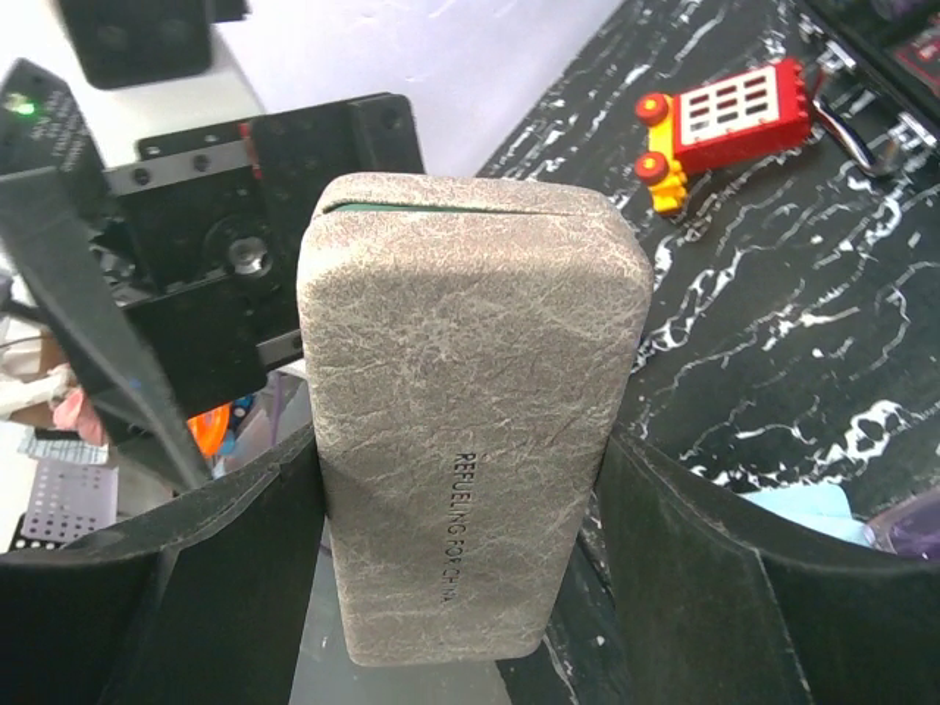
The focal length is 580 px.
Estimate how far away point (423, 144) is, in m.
0.76
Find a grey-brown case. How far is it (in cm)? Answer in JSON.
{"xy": [475, 307], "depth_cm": 10.2}
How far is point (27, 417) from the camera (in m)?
1.22
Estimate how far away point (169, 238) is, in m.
0.21
